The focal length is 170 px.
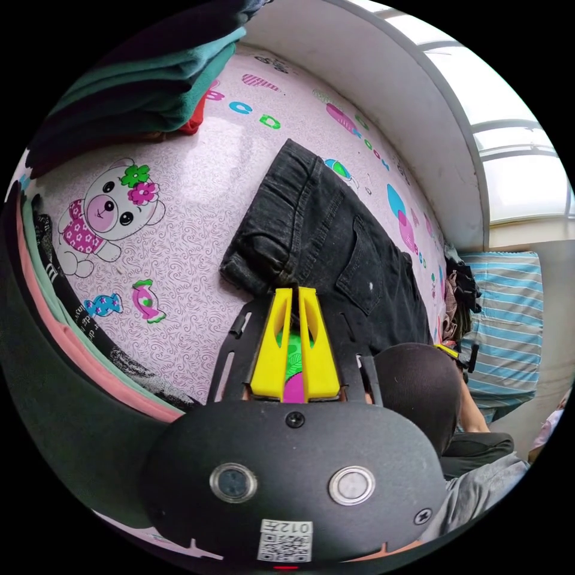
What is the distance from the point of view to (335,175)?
259 mm

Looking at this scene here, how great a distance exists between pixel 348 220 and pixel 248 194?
17.7 centimetres

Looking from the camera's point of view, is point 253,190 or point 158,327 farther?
point 253,190

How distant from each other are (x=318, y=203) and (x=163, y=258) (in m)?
0.229

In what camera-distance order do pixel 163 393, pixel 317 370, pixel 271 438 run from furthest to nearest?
1. pixel 163 393
2. pixel 317 370
3. pixel 271 438

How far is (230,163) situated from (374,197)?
1.373 feet

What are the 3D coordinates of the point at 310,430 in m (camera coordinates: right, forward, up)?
(0.007, 0.043, -0.044)

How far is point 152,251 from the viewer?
0.151m

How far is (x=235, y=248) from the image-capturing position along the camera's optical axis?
0.627 feet

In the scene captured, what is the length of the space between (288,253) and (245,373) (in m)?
0.160

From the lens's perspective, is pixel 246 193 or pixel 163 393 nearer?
pixel 163 393

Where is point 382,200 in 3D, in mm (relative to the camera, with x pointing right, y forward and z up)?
(303, 458, 300)

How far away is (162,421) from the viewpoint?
10.1 centimetres

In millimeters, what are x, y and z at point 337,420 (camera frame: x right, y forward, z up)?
(16, 45, -43)

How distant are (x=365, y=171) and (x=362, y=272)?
1.260 ft

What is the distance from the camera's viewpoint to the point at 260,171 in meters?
0.232

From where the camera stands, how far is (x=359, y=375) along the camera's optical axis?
0.065m

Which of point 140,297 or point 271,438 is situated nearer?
point 271,438

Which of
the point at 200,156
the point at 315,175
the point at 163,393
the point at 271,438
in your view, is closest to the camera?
the point at 271,438

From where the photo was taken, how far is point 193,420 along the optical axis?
43mm

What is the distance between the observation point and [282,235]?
0.199m

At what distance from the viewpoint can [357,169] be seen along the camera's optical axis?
39.6 centimetres

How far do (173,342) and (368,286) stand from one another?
1.101 feet
